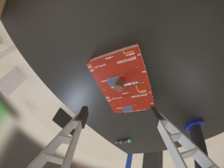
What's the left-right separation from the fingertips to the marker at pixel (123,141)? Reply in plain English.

Maybe 2 in to the right.

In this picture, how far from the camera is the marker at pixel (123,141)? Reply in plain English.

Roughly 19 in from the viewpoint.

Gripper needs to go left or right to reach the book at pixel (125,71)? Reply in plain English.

The book at pixel (125,71)? right.

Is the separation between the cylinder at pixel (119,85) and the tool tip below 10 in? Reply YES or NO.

YES

